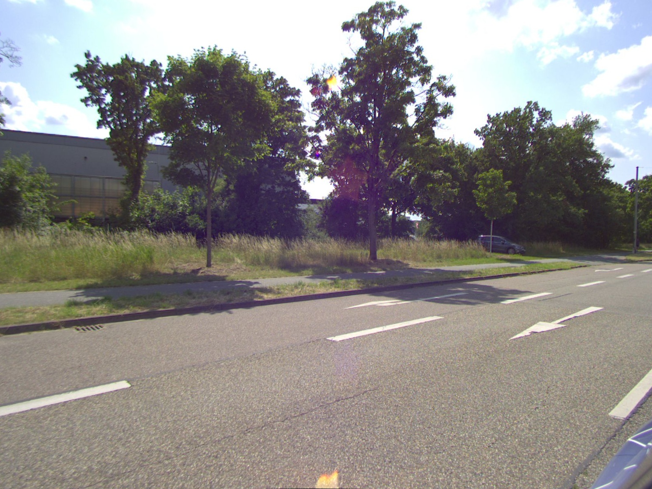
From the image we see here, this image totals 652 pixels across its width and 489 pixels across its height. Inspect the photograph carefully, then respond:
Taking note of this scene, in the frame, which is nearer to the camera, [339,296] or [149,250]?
[339,296]

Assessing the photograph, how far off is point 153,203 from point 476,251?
2226 cm

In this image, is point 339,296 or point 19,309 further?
point 339,296

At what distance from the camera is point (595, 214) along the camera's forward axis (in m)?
51.2

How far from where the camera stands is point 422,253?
2418 centimetres

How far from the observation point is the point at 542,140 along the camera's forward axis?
140 ft

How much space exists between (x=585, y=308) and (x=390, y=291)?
15.8ft

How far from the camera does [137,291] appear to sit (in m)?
10.0

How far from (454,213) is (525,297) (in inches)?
1362

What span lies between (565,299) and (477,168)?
117ft

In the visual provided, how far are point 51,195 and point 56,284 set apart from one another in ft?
76.0

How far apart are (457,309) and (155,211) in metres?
23.0

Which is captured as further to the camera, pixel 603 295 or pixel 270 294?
pixel 603 295

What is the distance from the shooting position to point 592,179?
51.0 meters

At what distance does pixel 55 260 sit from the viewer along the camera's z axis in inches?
476

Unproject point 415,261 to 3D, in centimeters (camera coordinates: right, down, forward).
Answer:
(497, 90, 2253)

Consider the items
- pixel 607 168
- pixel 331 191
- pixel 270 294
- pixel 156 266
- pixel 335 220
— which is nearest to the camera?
pixel 270 294

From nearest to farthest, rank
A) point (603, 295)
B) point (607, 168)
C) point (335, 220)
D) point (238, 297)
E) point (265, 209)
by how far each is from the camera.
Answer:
point (238, 297) < point (603, 295) < point (265, 209) < point (335, 220) < point (607, 168)

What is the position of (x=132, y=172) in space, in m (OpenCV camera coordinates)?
(-13.21, -4.71, 27.23)

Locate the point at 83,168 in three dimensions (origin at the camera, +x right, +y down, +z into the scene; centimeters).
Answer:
(-2137, -647, 3507)

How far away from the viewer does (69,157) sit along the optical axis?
3458cm

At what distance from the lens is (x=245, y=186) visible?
97.2ft

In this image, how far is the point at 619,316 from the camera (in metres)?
8.45
